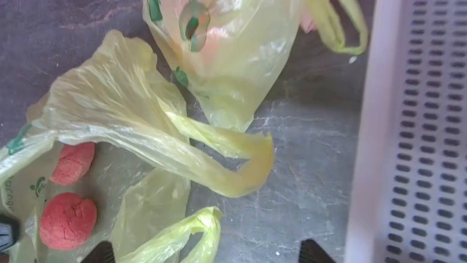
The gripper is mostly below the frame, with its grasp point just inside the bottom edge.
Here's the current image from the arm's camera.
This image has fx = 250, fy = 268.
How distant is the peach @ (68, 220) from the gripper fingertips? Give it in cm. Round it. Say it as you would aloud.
Twenty-five centimetres.
